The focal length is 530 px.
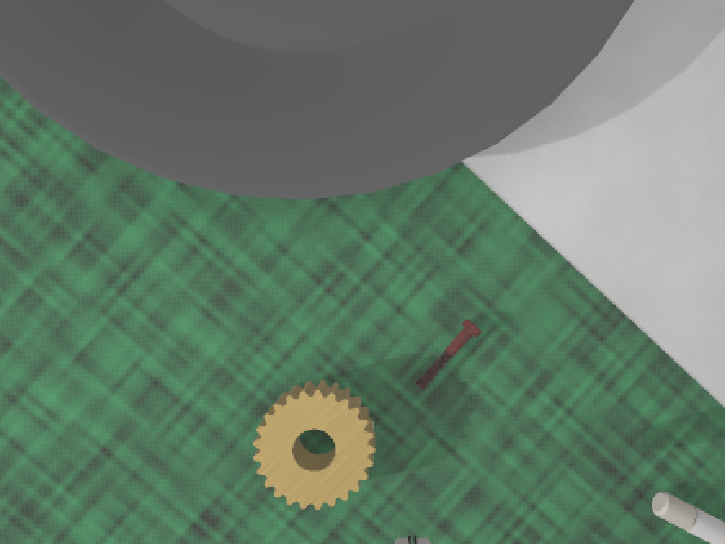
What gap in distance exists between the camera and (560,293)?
18.2 centimetres

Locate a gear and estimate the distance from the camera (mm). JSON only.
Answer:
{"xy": [306, 466], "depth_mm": 171}

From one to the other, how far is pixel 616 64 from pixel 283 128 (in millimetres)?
116

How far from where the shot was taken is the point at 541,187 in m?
0.182

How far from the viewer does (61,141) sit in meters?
0.186

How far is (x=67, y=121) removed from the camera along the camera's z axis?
0.536ft

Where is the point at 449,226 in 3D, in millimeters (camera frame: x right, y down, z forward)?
(31, -16, 183)

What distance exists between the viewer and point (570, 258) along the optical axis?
0.597 ft

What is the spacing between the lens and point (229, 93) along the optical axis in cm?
17.4

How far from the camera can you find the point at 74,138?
0.609 ft

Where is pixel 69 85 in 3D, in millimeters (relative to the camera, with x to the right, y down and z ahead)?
(-86, -55, 167)

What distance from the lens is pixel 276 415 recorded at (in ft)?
0.553

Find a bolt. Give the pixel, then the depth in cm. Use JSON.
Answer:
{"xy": [449, 352], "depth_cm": 17.8}

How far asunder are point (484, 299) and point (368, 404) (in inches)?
2.14

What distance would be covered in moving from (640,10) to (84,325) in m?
0.219
